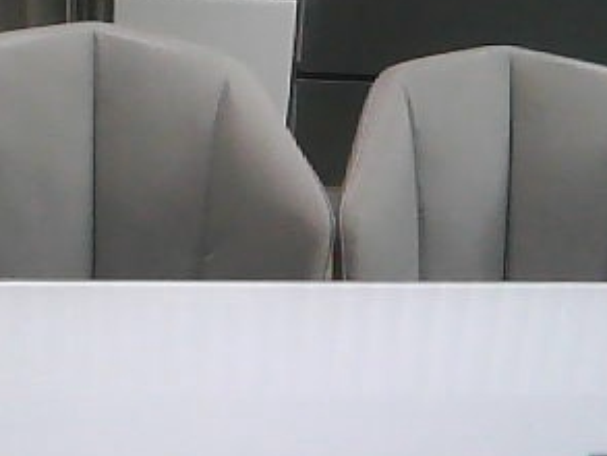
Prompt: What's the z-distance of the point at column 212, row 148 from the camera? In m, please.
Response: It's 1.131 m away.

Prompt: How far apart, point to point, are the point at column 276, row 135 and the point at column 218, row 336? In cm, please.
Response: I'd say 39.1 cm.

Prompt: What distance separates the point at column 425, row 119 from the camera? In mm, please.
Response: Estimated at 1210 mm.

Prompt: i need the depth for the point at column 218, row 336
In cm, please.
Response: Roughly 78.7 cm.

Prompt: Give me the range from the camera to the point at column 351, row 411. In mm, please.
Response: 696 mm or so.

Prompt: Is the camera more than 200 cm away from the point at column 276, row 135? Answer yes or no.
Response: No

